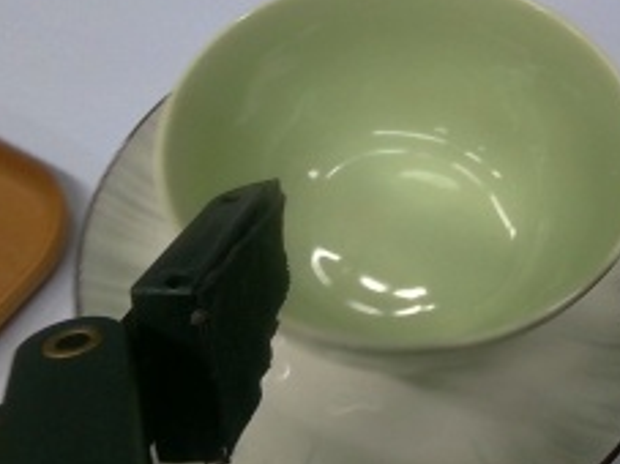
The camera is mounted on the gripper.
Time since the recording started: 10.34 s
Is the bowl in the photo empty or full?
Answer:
The bowl is empty.
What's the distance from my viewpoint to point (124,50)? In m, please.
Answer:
about 0.280 m
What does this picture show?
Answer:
A dark gripper finger reaches over the edge of an empty, pale green bowl sitting on a white plate, with part of an orange-brown object at the left.
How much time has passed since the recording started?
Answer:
10.34 s
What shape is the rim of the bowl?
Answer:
Round
